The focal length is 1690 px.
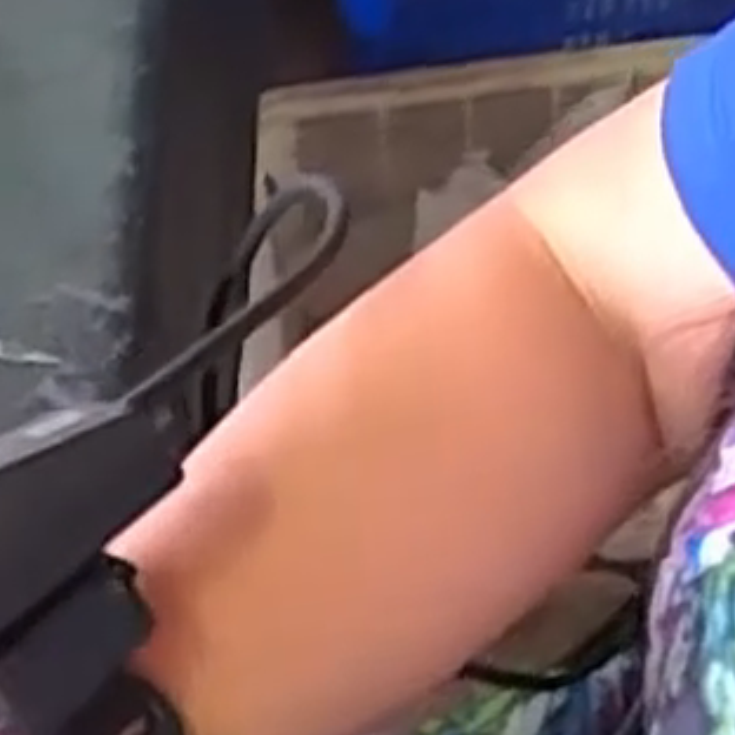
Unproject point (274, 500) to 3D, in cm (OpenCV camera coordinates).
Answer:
(-1.7, 2.5, 31.7)

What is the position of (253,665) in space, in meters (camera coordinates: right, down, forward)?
(-0.021, 0.054, 0.312)

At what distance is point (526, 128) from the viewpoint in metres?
1.307

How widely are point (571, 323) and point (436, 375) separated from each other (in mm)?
29

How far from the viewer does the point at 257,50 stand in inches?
54.09

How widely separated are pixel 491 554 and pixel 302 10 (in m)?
1.103

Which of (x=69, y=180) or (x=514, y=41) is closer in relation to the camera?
(x=69, y=180)

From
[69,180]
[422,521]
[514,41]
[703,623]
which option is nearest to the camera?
[703,623]

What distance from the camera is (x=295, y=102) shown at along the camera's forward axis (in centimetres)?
124.7

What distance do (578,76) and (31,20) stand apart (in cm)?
80.0

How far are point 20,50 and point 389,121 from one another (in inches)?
31.07

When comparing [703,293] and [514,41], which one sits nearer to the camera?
[703,293]

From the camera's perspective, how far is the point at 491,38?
1459 millimetres

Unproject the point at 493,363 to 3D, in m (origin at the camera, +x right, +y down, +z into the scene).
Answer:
(0.024, -0.001, 0.330)

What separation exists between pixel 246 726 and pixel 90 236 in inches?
7.98

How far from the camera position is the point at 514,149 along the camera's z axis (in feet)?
4.303

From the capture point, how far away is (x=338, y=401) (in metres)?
0.323

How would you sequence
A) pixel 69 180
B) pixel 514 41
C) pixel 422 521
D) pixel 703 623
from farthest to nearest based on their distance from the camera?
1. pixel 514 41
2. pixel 69 180
3. pixel 422 521
4. pixel 703 623

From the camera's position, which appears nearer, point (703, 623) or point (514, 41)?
point (703, 623)

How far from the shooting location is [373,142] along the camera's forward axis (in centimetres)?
130.9

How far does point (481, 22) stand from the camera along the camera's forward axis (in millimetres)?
1447

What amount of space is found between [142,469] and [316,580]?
0.045m

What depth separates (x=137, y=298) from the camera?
0.468 meters
